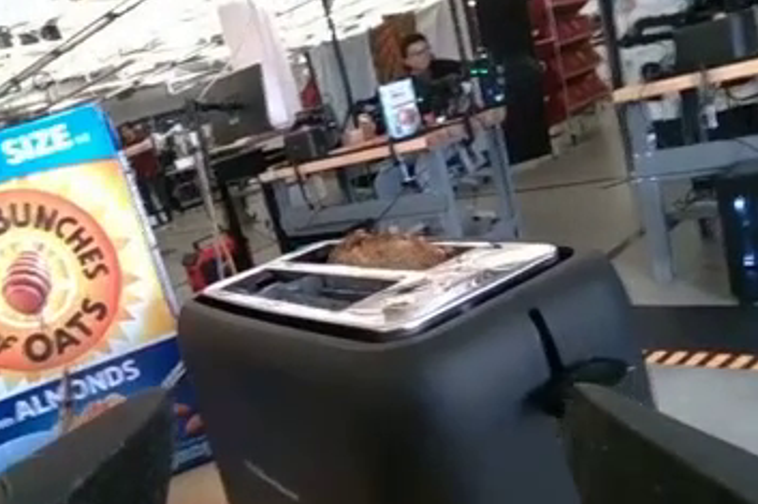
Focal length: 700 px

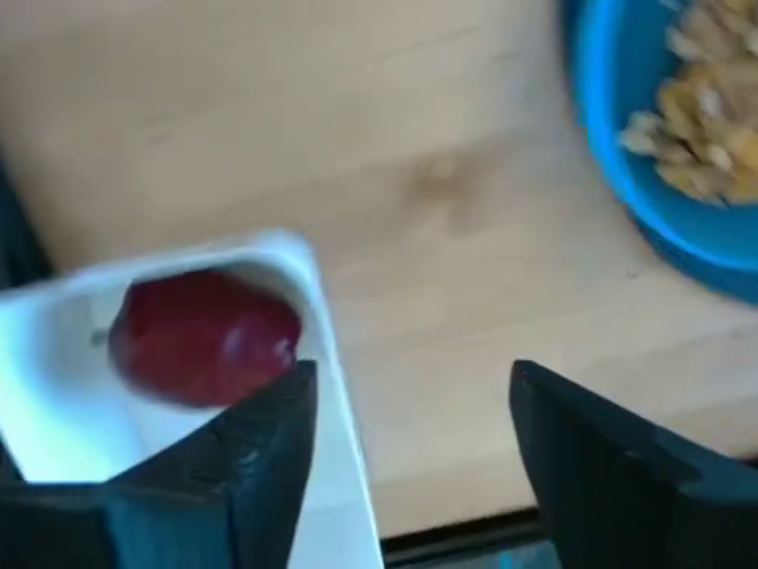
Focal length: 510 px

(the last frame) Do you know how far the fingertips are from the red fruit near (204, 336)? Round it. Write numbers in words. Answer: Thirteen centimetres
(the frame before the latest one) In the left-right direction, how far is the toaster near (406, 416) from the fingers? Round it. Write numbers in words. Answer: Three centimetres right
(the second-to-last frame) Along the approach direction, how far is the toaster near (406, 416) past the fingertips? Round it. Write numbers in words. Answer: Twelve centimetres
